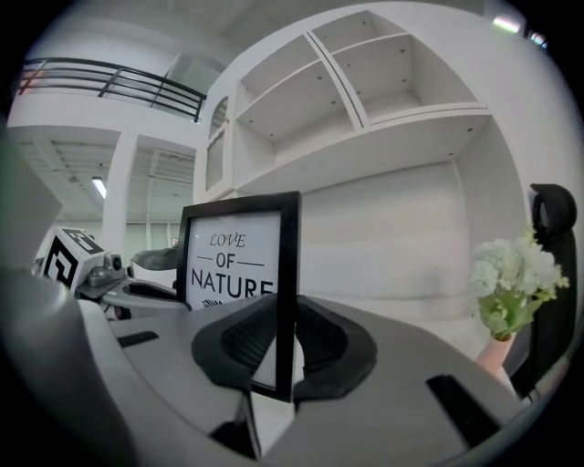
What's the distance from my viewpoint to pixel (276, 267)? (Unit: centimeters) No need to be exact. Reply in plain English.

Pixel (276, 267) sits 12 centimeters from the camera.

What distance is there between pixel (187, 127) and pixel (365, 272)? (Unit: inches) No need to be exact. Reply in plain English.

From pixel (187, 127) to pixel (365, 272) it is 100 inches.

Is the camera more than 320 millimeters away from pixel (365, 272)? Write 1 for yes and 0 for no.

1

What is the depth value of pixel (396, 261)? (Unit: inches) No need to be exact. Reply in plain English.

From the lens, pixel (396, 261) is about 15 inches away.

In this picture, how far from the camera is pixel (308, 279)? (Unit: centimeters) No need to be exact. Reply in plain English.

The distance from the camera to pixel (308, 279) is 57 centimeters.

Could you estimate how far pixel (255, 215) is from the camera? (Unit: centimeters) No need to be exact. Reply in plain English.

In this image, the depth of pixel (255, 215) is roughly 13 centimeters.

